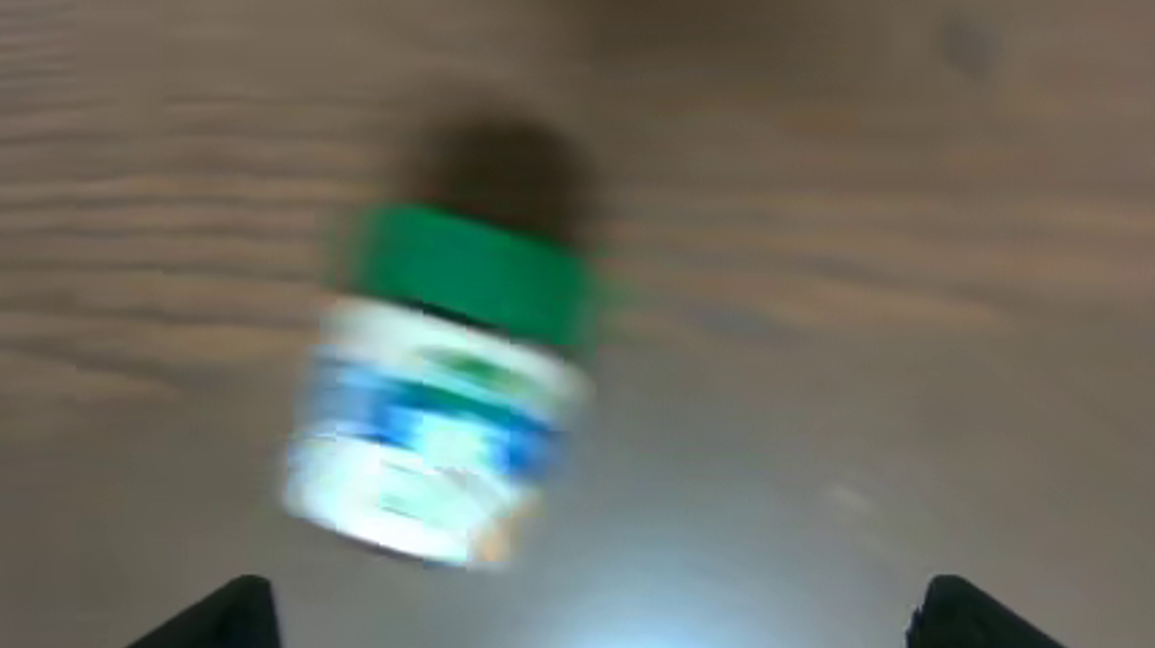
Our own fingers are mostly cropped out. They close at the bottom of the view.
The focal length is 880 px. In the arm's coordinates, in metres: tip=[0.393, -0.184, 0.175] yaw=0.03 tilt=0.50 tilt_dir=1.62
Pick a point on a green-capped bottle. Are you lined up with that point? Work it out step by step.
Green-capped bottle: pixel (440, 378)
Where the gripper would land: (602, 444)
Gap right in the picture ≈ -0.040 m
Gap up in the picture ≈ 0.022 m
Picture right, in the arm's axes = (cos(yaw), sin(yaw)) = (cos(0.03), sin(0.03)) = (1.000, 0.030)
Picture up, in the arm's axes = (-sin(yaw), cos(yaw)) = (-0.030, 1.000)
Move = gap right · picture right + gap up · picture up = -0.040 · (1.000, 0.030) + 0.022 · (-0.030, 1.000) = (-0.041, 0.021) m
New position = tip + move = (0.393, -0.184) + (-0.041, 0.021) = (0.352, -0.163) m
Distance to move = √((-0.041)² + 0.021²) = 0.046 m
Lined up (within 0.02 m)? 0.046 ≥ 0.02, so no
